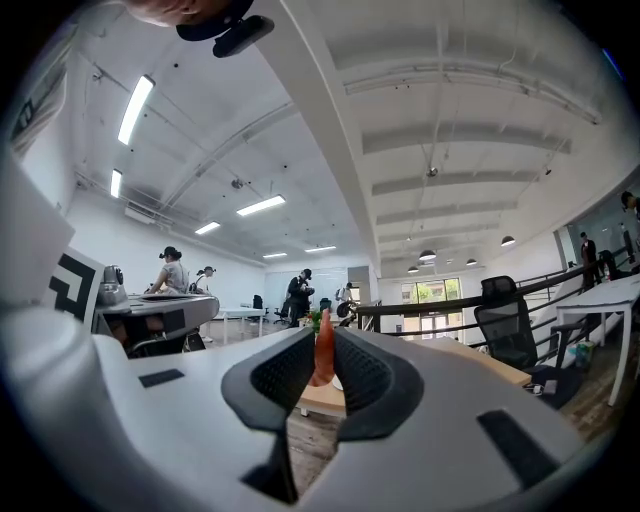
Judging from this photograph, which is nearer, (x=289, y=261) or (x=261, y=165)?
(x=261, y=165)

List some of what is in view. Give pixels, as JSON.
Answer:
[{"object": "shrimp", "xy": [322, 345]}]

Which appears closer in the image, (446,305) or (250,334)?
(446,305)

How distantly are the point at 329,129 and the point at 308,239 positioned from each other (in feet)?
20.540

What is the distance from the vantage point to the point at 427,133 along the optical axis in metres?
2.042

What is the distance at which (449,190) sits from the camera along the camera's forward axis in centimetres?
347.4

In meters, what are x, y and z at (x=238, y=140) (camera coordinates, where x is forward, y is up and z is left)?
(2.066, 1.981, 1.485)

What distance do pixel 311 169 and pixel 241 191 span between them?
206.2 centimetres

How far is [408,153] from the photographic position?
8.701ft

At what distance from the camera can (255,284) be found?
23.023 ft

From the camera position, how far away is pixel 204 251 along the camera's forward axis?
5.203 m

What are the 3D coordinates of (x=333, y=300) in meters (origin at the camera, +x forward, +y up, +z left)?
(6.490, -2.059, -0.436)

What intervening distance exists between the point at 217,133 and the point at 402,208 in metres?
5.253

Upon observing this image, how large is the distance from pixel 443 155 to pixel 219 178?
5236 millimetres

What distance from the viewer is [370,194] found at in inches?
152.70

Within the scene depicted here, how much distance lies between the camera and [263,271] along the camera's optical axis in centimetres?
746.5

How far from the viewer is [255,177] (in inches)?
128.70

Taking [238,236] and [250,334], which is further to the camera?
[238,236]
